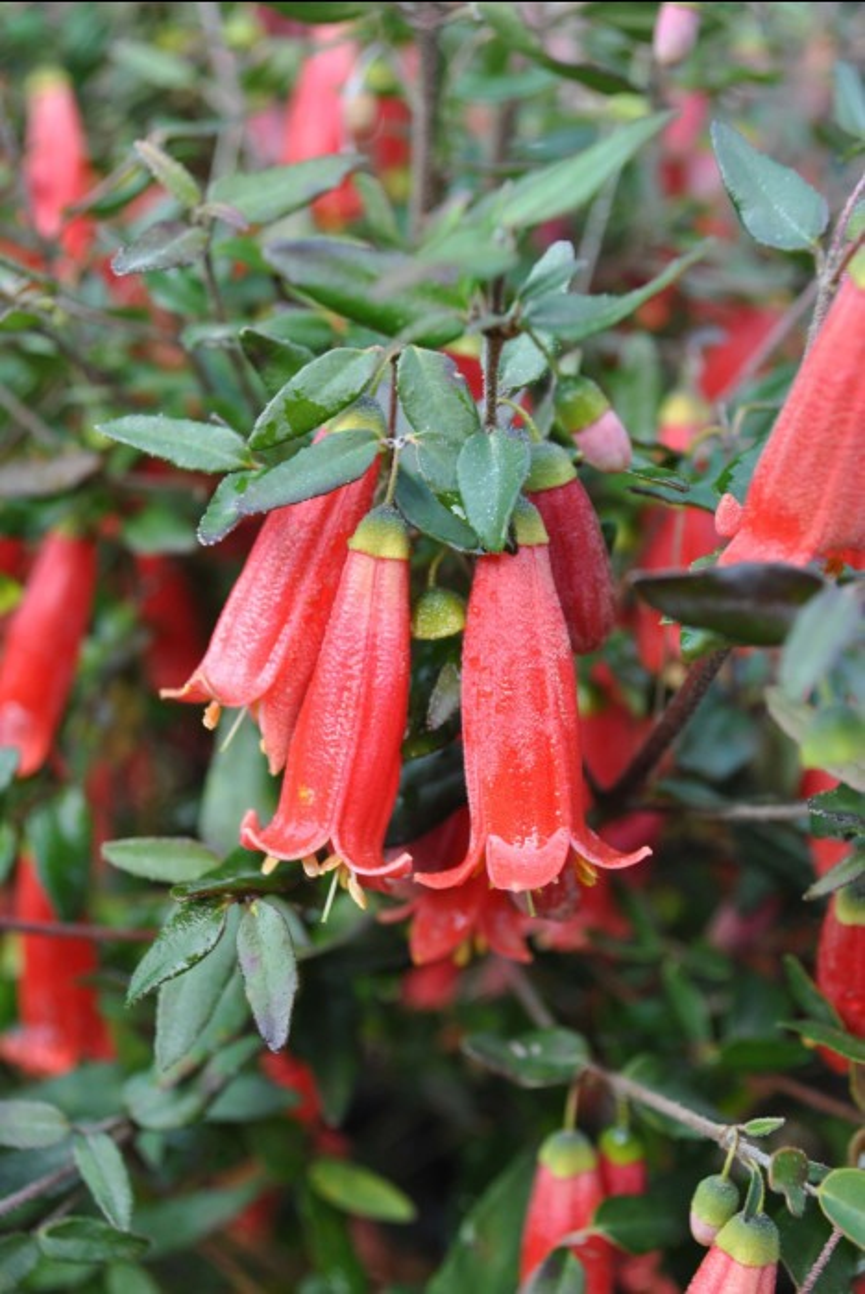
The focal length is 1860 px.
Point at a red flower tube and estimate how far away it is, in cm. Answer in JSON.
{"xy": [520, 725], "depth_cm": 19.1}
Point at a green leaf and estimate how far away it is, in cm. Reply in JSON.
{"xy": [363, 289], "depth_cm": 17.3}
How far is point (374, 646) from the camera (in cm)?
19.3
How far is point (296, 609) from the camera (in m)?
0.200
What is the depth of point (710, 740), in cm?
27.4
